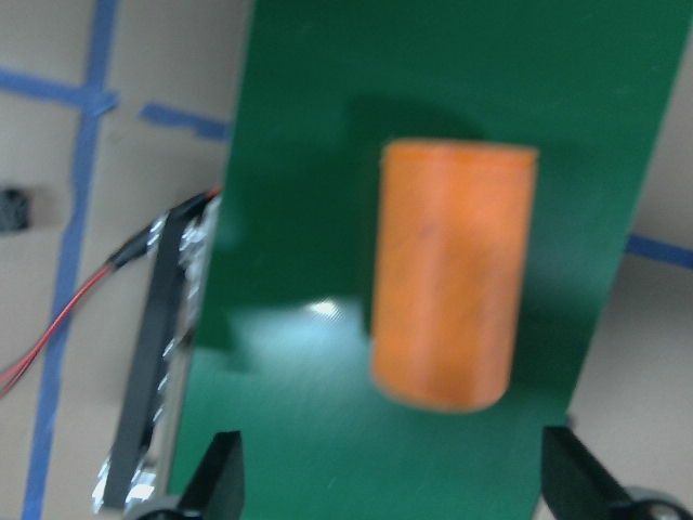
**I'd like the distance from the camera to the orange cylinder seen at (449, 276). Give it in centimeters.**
15.6 cm

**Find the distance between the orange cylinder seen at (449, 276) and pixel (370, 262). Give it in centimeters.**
3.6 cm

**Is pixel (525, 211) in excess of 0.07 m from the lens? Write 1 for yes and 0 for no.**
1

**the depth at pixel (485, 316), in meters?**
0.160 m

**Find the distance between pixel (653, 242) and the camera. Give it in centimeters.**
27.1 cm

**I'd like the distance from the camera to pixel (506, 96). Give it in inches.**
6.9 in

